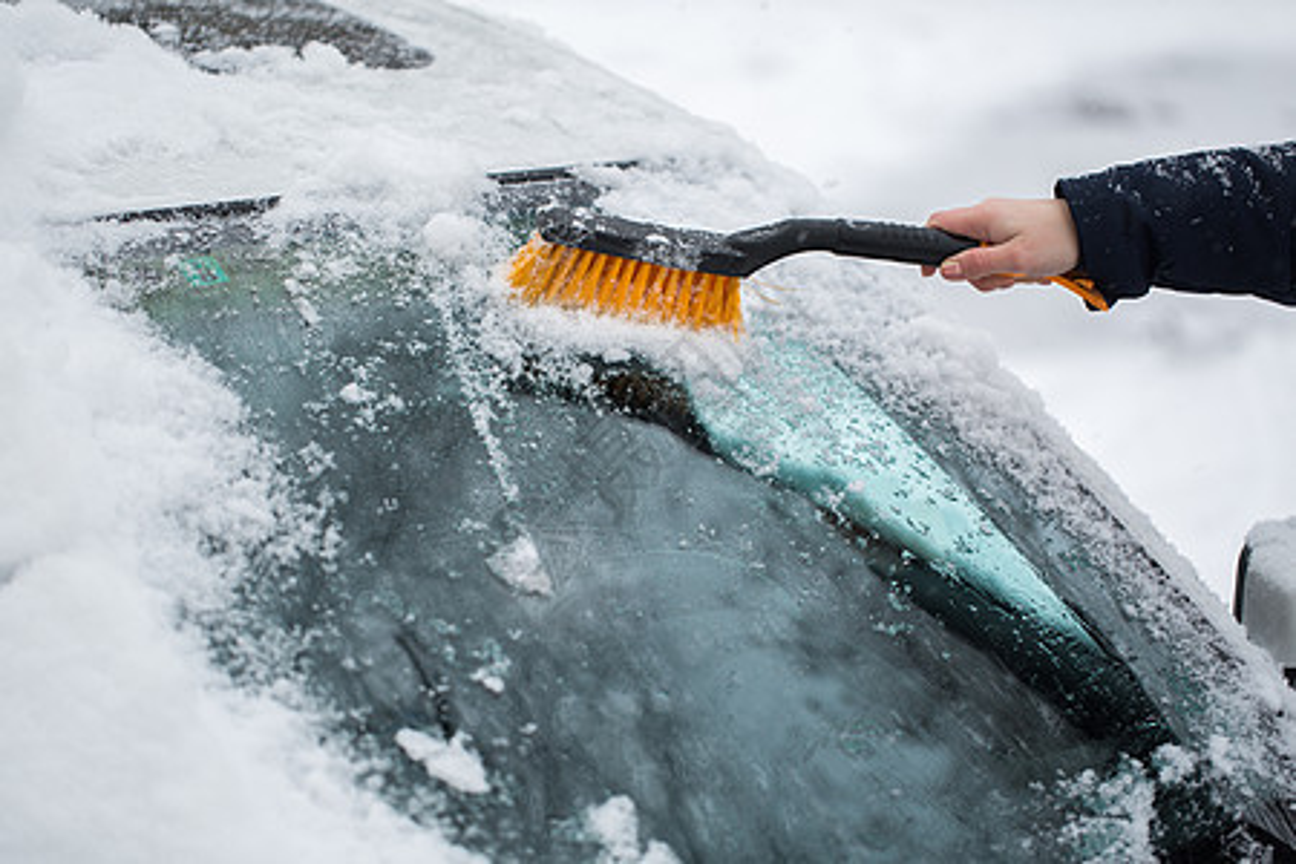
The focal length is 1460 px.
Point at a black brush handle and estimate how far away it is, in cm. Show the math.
Pixel: (845, 243)
Edges: (727, 243), (977, 243)
Span in pixels = 977 − 727 = 250 px
Actual span ≈ 16.8 cm
Distance = focal length × actual span ÷ span in pixels = 1460 × 16.8 ÷ 250 = 98.1 cm
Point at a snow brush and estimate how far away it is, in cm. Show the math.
Pixel: (704, 260)
Edges: (514, 266), (1084, 277)
Span in pixels = √((1084 − 514)² + (277 − 266)²) = 570 px
Actual span ≈ 38.4 cm
Distance = focal length × actual span ÷ span in pixels = 1460 × 38.4 ÷ 570 = 98.4 cm
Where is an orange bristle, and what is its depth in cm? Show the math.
Pixel: (626, 286)
Edges: (511, 269), (741, 309)
Span in pixels = √((741 − 511)² + (309 − 269)²) = 233 px
Actual span ≈ 15.7 cm
Distance = focal length × actual span ÷ span in pixels = 1460 × 15.7 ÷ 233 = 98.4 cm
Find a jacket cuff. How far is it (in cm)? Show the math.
Pixel: (1107, 234)
Edges: (1081, 177), (1133, 295)
Span in pixels = √((1133 − 1081)² + (295 − 177)²) = 129 px
Actual span ≈ 8.9 cm
Distance = focal length × actual span ÷ span in pixels = 1460 × 8.9 ÷ 129 = 100.7 cm
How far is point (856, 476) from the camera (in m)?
0.877
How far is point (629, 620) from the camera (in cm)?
76.8
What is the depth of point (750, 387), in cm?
92.8
